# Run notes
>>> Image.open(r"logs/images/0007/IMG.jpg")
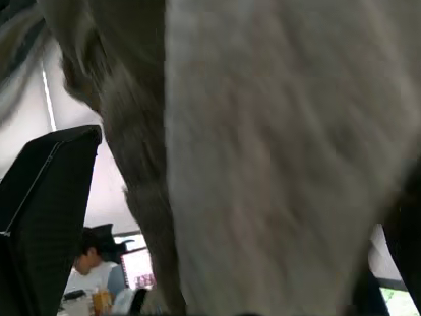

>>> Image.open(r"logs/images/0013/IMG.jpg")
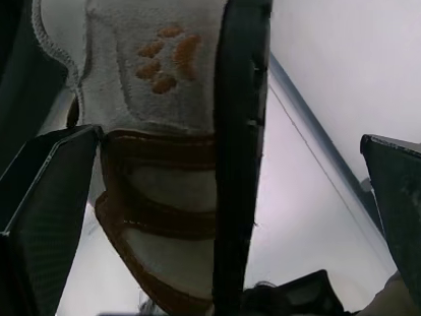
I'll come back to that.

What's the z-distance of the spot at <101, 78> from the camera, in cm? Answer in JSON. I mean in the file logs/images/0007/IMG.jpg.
{"answer_cm": 10.5}
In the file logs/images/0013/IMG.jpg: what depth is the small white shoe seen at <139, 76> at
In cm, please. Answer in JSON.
{"answer_cm": 9.5}
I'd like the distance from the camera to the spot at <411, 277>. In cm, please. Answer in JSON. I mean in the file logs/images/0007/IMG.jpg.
{"answer_cm": 8.6}
